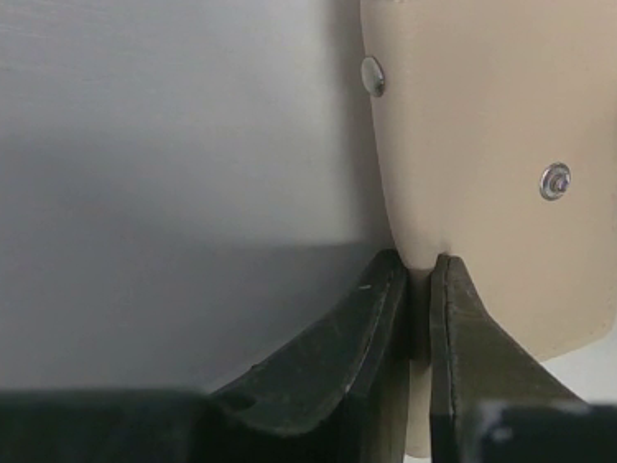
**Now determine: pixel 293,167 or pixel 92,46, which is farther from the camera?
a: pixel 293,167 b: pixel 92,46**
a

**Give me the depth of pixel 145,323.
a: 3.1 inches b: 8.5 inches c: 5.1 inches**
c

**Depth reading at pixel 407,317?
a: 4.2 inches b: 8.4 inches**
a

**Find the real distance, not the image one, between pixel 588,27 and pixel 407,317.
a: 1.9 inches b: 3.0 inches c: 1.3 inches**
b

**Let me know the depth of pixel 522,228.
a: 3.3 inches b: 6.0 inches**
b

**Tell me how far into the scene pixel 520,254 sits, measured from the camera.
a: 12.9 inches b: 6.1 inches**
b

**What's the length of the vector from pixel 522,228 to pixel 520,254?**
0.3 inches.

